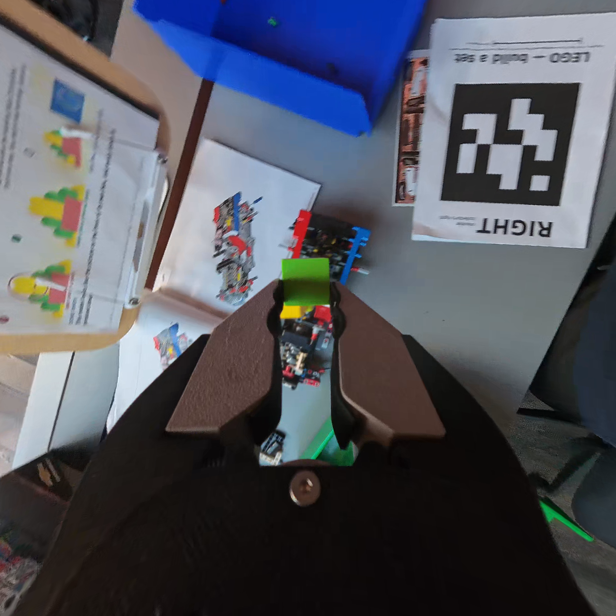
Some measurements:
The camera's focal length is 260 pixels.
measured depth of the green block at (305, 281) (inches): 5.4
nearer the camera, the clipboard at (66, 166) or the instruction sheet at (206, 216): clipboard
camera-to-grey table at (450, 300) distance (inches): 14.5
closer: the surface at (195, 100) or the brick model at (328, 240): brick model at (328, 240)
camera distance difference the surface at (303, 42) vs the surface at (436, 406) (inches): 11.5
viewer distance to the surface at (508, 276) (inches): 14.0
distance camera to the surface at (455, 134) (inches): 13.7
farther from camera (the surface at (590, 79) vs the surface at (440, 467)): surface at (590, 79)
